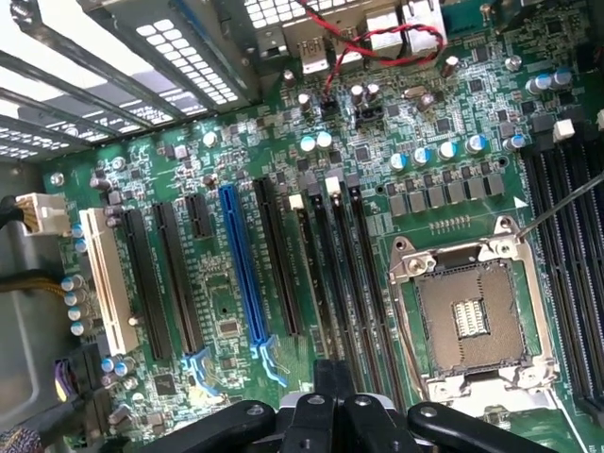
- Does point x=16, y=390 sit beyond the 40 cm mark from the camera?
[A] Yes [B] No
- B
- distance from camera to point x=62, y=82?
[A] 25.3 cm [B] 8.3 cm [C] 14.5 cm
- C
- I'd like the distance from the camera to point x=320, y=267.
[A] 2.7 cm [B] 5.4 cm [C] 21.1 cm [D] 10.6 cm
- C
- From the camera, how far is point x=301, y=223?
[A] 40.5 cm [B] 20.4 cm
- B
